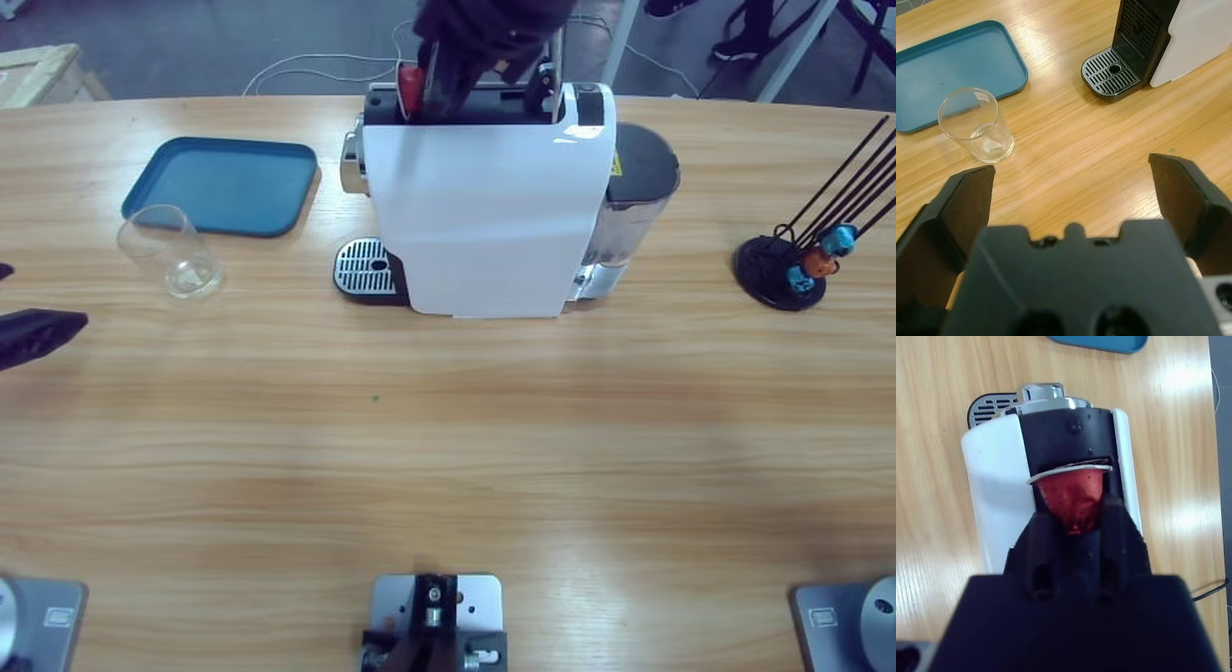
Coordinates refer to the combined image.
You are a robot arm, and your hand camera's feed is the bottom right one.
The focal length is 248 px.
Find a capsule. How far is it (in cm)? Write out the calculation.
Pixel: (1075, 497)
Edge pixels: (1071, 467), (1076, 534)
Span in pixels = √((1076 - 1071)² + (534 - 467)²) = 67 px
Actual span ≈ 2.8 cm
Depth = focal length × actual span / span in pixels = 248 × 2.8 / 67 = 10.4 cm
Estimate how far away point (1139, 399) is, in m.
0.378
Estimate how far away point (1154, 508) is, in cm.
40.8
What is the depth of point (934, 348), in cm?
27.5
